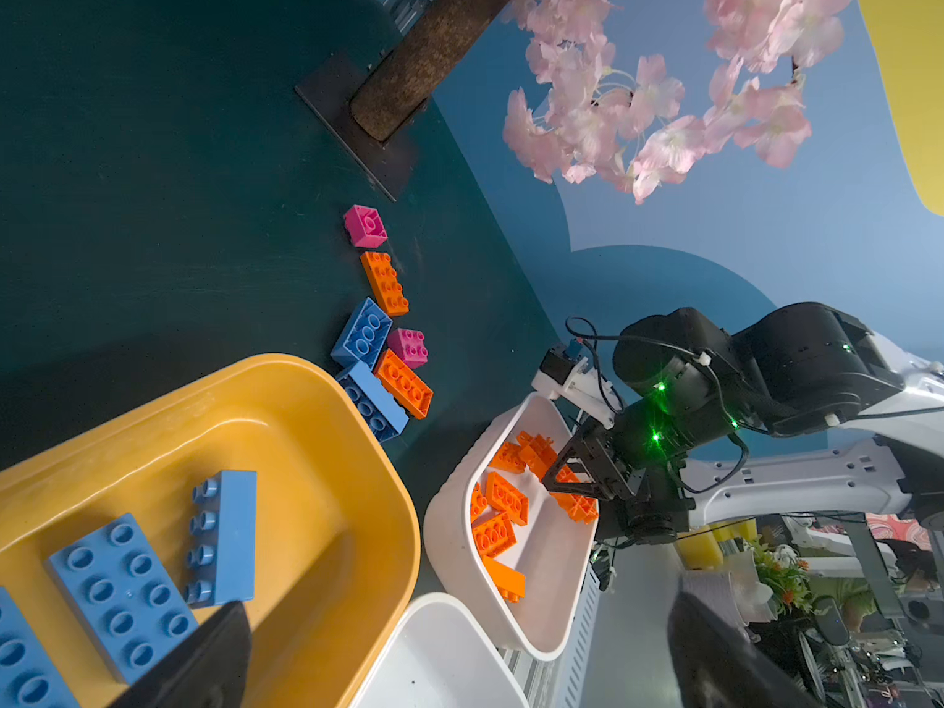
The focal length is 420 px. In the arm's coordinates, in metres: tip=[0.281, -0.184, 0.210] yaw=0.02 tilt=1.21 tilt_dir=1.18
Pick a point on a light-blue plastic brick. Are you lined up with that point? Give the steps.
Light-blue plastic brick: at (118, 590)
Spot straight below the gripper: (159, 645)
Gap right in the picture ≈ -0.029 m
Gap up in the picture ≈ 0.019 m
Picture right, in the arm's axes = (cos(yaw), sin(yaw)) = (cos(0.02), sin(0.02)) = (1.000, 0.020)
Picture up, in the arm's axes = (-sin(yaw), cos(yaw)) = (-0.020, 1.000)
Move = gap right * picture right + gap up * picture up = -0.029 * (1.000, 0.020) + 0.019 * (-0.020, 1.000) = (-0.029, 0.018) m
New position = tip + move = (0.281, -0.184) + (-0.029, 0.018) = (0.252, -0.166) m
Length of the move = sqrt((-0.029)^2 + 0.018^2) = 0.034 m
Lined up (within 0.02 m)? 0.034 >= 0.02, so no
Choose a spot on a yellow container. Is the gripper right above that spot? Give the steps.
Yellow container: at (267, 418)
Spot straight below the gripper: (159, 645)
Gap right in the picture ≈ 0.021 m
Gap up in the picture ≈ 0.122 m
Picture right, in the arm's axes = (cos(yaw), sin(yaw)) = (cos(0.02), sin(0.02)) = (1.000, 0.020)
Picture up, in the arm's axes = (-sin(yaw), cos(yaw)) = (-0.020, 1.000)
Move = gap right * picture right + gap up * picture up = 0.021 * (1.000, 0.020) + 0.122 * (-0.020, 1.000) = (0.019, 0.122) m
New position = tip + move = (0.281, -0.184) + (0.019, 0.122) = (0.300, -0.062) m
Length of the move = sqrt(0.019^2 + 0.122^2) = 0.123 m
Lined up (within 0.02 m)? 0.123 >= 0.02, so no
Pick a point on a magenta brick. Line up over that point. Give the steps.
Magenta brick: at (362, 220)
Spot straight below the gripper: (159, 645)
Gap right in the picture ≈ 0.057 m
Gap up in the picture ≈ 0.329 m
Picture right, in the arm's axes = (cos(yaw), sin(yaw)) = (cos(0.02), sin(0.02)) = (1.000, 0.020)
Picture up, in the arm's axes = (-sin(yaw), cos(yaw)) = (-0.020, 1.000)
Move = gap right * picture right + gap up * picture up = 0.057 * (1.000, 0.020) + 0.329 * (-0.020, 1.000) = (0.050, 0.330) m
New position = tip + move = (0.281, -0.184) + (0.050, 0.330) = (0.331, 0.146) m
Length of the move = sqrt(0.050^2 + 0.330^2) = 0.334 m
Lined up before moving (within 0.02 m)? 0.334 >= 0.02, so no
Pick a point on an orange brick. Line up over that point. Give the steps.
Orange brick: at (407, 387)
Spot straight below the gripper: (159, 645)
Gap right in the picture ≈ 0.139 m
Gap up in the picture ≈ 0.194 m
Picture right, in the arm's axes = (cos(yaw), sin(yaw)) = (cos(0.02), sin(0.02)) = (1.000, 0.020)
Picture up, in the arm's axes = (-sin(yaw), cos(yaw)) = (-0.020, 1.000)
Move = gap right * picture right + gap up * picture up = 0.139 * (1.000, 0.020) + 0.194 * (-0.020, 1.000) = (0.135, 0.197) m
New position = tip + move = (0.281, -0.184) + (0.135, 0.197) = (0.416, 0.013) m
Length of the move = sqrt(0.135^2 + 0.197^2) = 0.239 m
Lined up before moving (within 0.02 m)? 0.239 >= 0.02, so no
